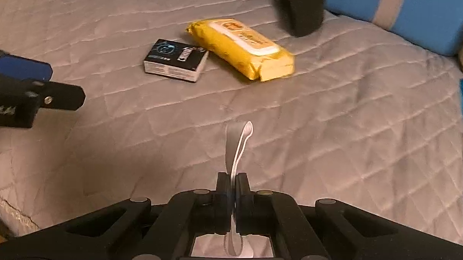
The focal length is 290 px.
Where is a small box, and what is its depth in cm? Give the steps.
Position in the image: (170, 58)
Edges: (147, 54), (204, 66)
Apparent size = sqrt((204 - 147)^2 + (66 - 54)^2) = 58 px
Physical size ≈ 7.7 cm
Depth = focal length * physical size / apparent size = 290 * 7.7 / 58 = 38.5 cm
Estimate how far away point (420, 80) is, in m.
0.404
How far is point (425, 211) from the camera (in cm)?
26.1
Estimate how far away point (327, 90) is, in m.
0.373
